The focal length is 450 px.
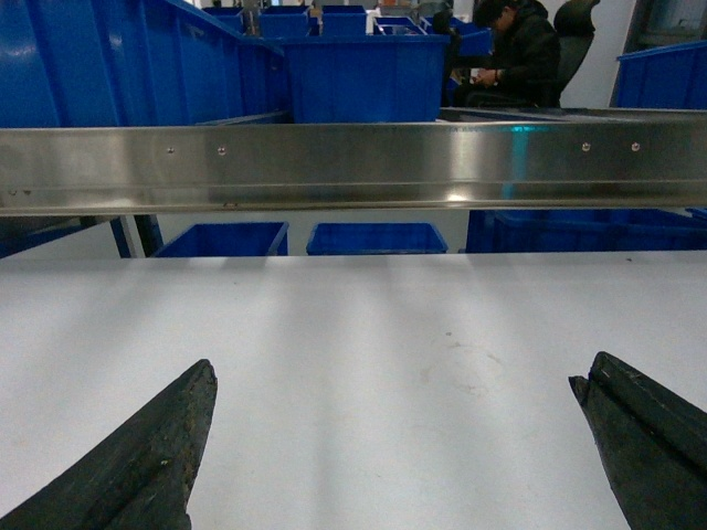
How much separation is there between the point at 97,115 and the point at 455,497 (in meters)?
0.52

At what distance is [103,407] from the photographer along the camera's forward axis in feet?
1.23

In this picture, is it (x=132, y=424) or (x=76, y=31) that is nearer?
(x=132, y=424)

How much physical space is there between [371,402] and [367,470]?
0.07 m

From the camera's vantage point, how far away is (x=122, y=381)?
40.2cm

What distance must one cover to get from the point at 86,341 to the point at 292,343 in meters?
0.21

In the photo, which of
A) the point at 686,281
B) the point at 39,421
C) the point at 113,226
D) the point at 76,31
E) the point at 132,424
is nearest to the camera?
the point at 132,424

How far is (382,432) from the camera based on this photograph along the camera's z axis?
0.35 metres

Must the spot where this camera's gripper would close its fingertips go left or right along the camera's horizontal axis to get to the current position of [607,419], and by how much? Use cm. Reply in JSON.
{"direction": "right", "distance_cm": 4.4}

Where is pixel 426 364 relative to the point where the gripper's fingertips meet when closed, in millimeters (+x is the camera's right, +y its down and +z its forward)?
(49, 59, 317)

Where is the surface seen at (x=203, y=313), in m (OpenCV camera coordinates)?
(-0.177, 0.040, 0.495)

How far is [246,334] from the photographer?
1.516 ft

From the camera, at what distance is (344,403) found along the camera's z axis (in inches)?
14.84

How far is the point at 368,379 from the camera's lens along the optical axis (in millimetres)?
401

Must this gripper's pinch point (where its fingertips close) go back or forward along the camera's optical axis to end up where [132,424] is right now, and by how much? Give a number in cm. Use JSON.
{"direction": "back", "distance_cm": 2.3}

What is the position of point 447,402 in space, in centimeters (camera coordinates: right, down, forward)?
(7.0, 10.6, 37.8)

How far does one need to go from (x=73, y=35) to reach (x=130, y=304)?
0.29m

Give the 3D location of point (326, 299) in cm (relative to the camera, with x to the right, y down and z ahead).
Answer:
(-4.3, 2.6, 51.6)

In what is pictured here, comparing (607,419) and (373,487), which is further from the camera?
(373,487)

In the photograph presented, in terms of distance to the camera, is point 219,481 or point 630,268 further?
point 630,268

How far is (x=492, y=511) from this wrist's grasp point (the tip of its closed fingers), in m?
0.25

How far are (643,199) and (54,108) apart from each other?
0.68 metres

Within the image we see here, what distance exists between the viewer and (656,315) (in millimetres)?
487

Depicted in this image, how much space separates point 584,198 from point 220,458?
477mm

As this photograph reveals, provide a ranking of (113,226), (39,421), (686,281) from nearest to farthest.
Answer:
(39,421) < (686,281) < (113,226)

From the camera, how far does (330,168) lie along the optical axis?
509 millimetres

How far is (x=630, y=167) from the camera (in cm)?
51.6
